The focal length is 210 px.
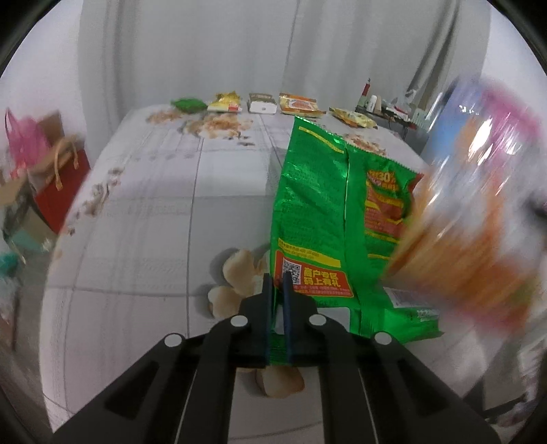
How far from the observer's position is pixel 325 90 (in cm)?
87.3

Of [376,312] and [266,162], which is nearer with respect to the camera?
[376,312]

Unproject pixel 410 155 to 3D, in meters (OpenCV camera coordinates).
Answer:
(0.318, -0.177, 0.399)

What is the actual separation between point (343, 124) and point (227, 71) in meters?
0.74

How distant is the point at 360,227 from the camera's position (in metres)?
0.18

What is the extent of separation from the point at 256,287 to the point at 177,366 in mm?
93

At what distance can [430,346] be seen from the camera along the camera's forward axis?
133 millimetres

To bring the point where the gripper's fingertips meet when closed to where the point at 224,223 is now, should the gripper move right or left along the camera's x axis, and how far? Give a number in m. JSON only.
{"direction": "left", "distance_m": 0.042}

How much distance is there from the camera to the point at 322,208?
17.7cm

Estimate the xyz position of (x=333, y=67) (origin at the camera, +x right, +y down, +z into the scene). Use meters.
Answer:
(0.288, -0.805, 0.777)

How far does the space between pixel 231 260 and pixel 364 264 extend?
4.15 inches

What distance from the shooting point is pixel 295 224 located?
0.16 metres

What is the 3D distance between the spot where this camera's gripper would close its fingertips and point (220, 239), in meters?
0.06

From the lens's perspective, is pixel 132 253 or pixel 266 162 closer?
pixel 132 253

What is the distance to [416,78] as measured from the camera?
940 millimetres

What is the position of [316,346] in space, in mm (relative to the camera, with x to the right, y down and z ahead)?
(15, 41, 65)

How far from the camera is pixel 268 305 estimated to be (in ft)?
0.29

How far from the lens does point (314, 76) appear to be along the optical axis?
0.80m

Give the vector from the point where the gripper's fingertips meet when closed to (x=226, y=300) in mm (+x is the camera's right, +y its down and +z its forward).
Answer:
(-32, 11, 2)

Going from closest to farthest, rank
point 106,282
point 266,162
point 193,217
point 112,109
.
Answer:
1. point 106,282
2. point 193,217
3. point 266,162
4. point 112,109

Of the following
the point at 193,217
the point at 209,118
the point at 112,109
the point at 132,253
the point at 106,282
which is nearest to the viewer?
the point at 106,282

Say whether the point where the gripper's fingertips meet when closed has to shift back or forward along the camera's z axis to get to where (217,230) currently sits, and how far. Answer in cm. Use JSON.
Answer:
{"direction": "forward", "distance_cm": 4.0}

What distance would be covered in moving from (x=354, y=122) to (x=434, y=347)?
447 mm

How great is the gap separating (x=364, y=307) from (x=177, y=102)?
18.02 inches

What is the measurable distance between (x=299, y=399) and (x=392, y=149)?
0.47 meters

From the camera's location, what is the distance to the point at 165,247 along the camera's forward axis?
150 millimetres
